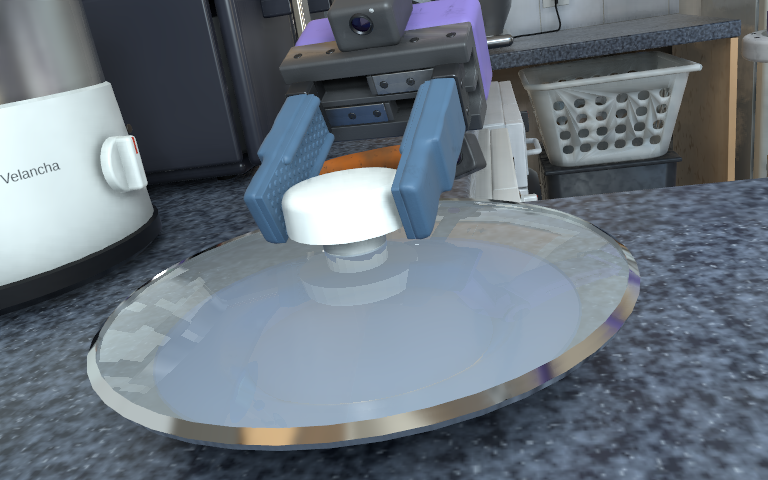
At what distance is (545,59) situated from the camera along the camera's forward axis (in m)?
1.69

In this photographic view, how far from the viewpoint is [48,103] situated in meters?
0.42

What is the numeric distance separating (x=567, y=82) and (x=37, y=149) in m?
1.53

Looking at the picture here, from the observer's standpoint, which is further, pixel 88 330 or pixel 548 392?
pixel 88 330

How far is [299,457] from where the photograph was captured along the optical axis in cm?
23.8

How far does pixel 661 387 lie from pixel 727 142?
1.68 m

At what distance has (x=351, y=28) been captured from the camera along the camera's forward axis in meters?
0.31

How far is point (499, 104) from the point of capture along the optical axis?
1.32 meters

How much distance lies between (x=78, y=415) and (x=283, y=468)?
113mm

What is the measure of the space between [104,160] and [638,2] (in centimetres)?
207.0

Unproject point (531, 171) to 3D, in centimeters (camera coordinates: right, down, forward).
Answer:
(32.3, -15.0, 144.2)

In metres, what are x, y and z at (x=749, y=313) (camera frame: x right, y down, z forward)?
(0.158, 0.032, 0.286)

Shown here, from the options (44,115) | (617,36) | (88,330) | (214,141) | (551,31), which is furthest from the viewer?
(551,31)

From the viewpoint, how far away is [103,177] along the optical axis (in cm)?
45.9

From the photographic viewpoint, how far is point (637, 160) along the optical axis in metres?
1.83

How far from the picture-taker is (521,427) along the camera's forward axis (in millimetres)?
235

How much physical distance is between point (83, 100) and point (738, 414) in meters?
0.42

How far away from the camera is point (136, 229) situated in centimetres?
48.7

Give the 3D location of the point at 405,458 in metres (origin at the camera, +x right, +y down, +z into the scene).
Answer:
(0.007, 0.076, 0.228)

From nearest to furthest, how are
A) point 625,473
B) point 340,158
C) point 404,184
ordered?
point 625,473 → point 404,184 → point 340,158

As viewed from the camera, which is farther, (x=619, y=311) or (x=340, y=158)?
(x=340, y=158)

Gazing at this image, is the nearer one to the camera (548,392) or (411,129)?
(548,392)

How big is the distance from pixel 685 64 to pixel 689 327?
1.70 m
